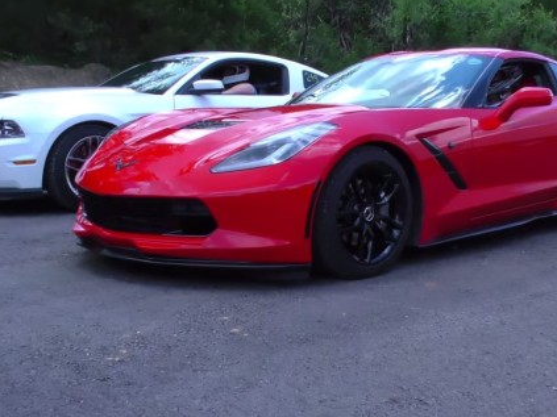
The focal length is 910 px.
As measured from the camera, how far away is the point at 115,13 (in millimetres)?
13999

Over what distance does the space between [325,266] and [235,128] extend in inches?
36.1

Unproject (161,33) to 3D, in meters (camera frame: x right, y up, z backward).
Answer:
(-1.74, 2.60, -13.49)

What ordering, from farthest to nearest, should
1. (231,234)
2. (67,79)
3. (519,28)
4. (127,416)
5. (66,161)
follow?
(519,28), (67,79), (66,161), (231,234), (127,416)

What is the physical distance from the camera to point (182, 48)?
1375cm

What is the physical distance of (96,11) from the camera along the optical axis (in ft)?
45.4

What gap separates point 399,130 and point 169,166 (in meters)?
1.34

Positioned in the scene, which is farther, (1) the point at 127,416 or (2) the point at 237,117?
(2) the point at 237,117

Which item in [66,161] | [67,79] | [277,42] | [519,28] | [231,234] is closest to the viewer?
[231,234]

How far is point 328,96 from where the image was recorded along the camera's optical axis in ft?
19.9

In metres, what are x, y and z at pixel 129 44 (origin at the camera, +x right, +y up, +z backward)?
(-2.32, 2.57, -14.18)

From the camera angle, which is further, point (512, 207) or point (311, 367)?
point (512, 207)

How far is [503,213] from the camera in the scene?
5.78 meters

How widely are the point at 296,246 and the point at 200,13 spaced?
9.74 metres

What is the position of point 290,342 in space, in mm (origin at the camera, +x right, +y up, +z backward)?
(51, -580, -3909)

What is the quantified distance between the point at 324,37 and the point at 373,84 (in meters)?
12.7

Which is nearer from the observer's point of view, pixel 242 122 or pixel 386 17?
pixel 242 122

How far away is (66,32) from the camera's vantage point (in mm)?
13824

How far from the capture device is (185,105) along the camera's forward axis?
789cm

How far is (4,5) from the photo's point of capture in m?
13.7

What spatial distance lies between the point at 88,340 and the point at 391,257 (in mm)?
1903

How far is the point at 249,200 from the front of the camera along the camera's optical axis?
4573 millimetres

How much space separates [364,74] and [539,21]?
14.8 metres
